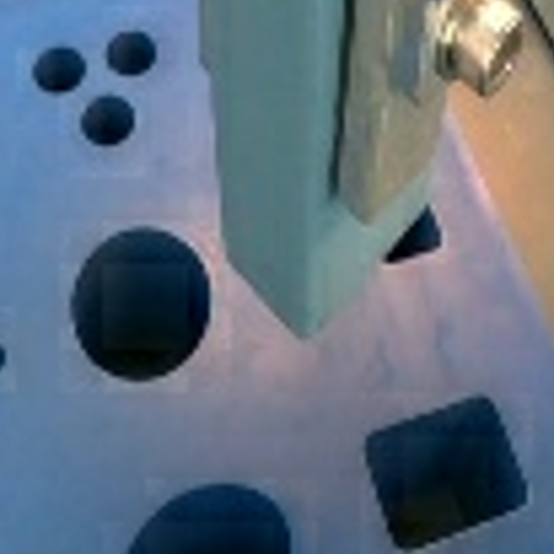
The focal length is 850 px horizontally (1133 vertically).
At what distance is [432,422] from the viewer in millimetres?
256

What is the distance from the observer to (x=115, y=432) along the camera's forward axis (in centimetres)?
24.1

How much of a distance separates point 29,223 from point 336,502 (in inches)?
4.67

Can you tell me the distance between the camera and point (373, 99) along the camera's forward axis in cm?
13.2

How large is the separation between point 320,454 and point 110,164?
104mm

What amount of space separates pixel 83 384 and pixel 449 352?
0.364ft

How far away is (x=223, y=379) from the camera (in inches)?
9.88

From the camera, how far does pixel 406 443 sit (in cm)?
25.9

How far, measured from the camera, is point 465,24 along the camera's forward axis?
0.119 m

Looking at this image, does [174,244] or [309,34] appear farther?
[174,244]

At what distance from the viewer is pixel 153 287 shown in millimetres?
288

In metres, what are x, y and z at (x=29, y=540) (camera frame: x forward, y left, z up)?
(0.225, 0.066, -0.053)

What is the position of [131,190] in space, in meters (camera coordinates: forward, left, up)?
(0.279, 0.048, 0.021)

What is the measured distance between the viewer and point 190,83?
30.2cm

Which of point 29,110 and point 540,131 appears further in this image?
point 540,131

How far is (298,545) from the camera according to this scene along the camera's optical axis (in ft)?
0.755

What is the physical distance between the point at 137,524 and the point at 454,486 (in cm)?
11.6

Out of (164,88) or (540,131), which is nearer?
(164,88)

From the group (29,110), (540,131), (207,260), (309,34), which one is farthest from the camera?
(540,131)

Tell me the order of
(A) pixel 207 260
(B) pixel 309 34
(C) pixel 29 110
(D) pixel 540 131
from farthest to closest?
1. (D) pixel 540 131
2. (C) pixel 29 110
3. (A) pixel 207 260
4. (B) pixel 309 34

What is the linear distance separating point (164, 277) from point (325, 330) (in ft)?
0.196

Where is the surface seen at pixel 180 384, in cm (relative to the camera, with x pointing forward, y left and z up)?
(24.9, 2.9, -2.4)

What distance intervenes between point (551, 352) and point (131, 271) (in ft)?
0.448
